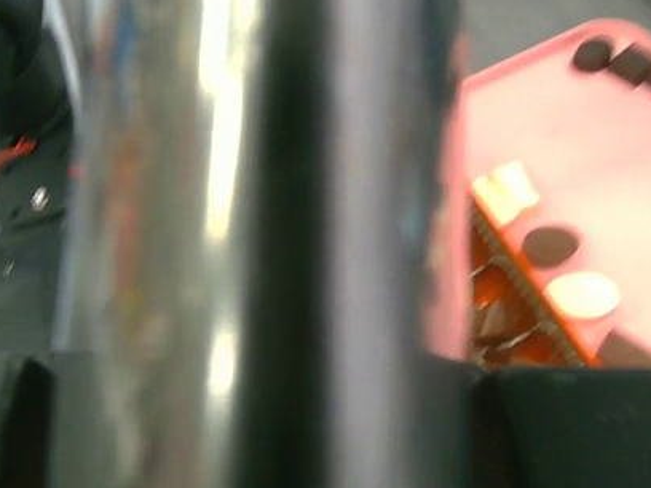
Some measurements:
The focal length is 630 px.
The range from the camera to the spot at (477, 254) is 0.37 metres.
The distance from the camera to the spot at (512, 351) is 0.34 metres.
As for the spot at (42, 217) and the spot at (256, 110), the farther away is the spot at (42, 217).
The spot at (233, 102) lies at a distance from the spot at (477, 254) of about 0.32 metres.
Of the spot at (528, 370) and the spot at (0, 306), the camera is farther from the spot at (0, 306).
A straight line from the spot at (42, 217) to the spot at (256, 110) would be 0.41 metres long.
